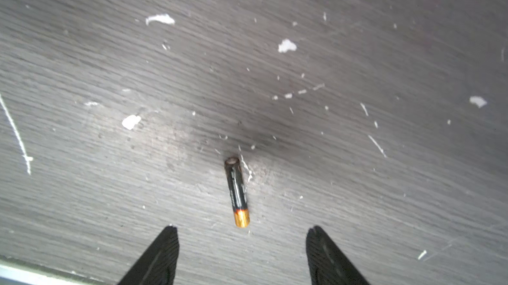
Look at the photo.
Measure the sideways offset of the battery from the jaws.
Left: 0.3 cm.

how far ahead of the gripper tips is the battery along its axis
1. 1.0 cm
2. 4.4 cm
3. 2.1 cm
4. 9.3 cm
2

